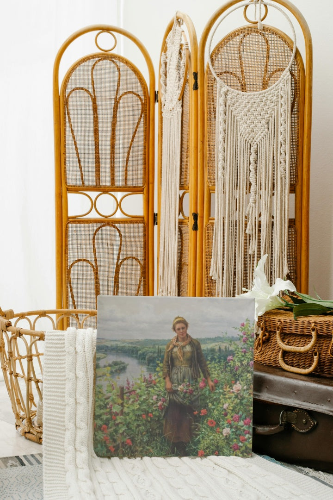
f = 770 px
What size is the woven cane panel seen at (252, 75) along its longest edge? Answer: 63 centimetres
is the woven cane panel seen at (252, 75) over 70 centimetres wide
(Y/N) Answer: N
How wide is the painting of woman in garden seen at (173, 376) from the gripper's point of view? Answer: 51 centimetres
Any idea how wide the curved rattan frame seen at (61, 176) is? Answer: 43 centimetres
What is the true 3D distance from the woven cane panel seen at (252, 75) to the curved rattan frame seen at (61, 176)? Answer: 95 centimetres
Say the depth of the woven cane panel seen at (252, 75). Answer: 298 centimetres
